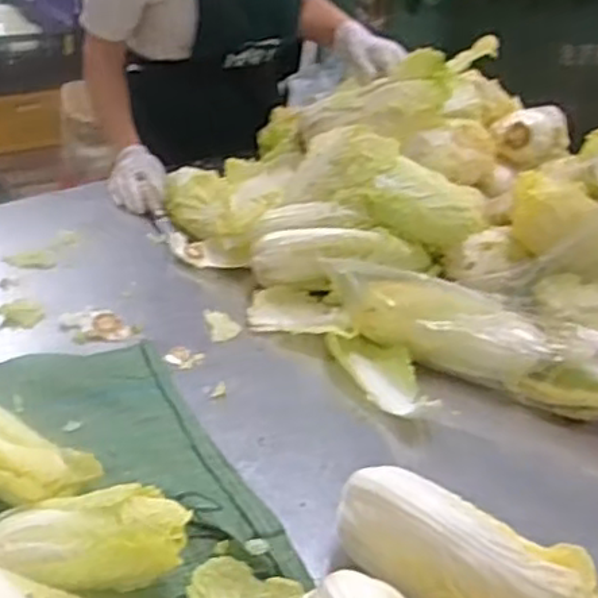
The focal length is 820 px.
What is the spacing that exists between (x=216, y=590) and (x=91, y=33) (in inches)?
44.33

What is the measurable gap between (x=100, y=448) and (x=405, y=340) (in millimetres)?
448

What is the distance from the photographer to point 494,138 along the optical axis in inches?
59.12

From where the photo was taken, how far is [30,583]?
696mm

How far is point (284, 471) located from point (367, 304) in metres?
0.303

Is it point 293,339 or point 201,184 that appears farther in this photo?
point 201,184

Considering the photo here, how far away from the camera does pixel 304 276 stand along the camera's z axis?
1230 mm

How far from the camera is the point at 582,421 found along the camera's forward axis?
3.600 feet

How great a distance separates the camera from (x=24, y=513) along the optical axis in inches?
29.14

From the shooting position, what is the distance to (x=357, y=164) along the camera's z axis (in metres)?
1.244

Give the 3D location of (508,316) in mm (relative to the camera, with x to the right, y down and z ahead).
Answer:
(275, 25, 1134)

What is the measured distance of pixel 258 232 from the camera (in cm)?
122.4

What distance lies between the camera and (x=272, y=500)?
878mm

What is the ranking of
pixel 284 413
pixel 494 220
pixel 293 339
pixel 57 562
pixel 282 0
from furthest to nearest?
pixel 282 0 > pixel 494 220 > pixel 293 339 > pixel 284 413 > pixel 57 562

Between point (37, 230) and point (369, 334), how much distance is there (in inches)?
22.38

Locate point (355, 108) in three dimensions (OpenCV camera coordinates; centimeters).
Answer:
(8.4, -29.2, 130.8)

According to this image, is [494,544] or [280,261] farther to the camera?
[280,261]

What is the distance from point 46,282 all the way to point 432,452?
0.600 m

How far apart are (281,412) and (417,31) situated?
1.811m

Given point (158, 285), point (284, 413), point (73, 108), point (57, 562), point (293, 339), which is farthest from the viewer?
point (73, 108)

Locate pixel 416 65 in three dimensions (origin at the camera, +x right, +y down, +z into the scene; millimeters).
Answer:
(181, -366, 1351)

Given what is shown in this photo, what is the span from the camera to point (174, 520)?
735 millimetres

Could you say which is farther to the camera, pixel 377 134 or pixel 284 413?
pixel 377 134
